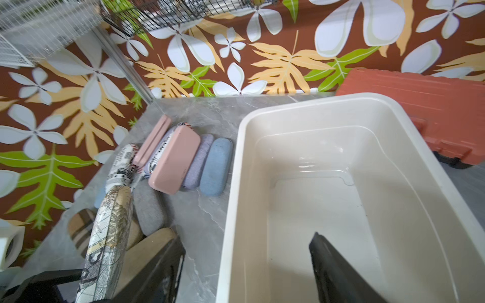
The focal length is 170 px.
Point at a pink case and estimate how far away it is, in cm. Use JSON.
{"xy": [174, 163], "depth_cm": 42.0}
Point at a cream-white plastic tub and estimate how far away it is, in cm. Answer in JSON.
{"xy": [337, 171], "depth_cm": 37.0}
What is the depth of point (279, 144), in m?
0.33
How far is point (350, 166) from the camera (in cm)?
35.2
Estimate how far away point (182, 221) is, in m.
0.41
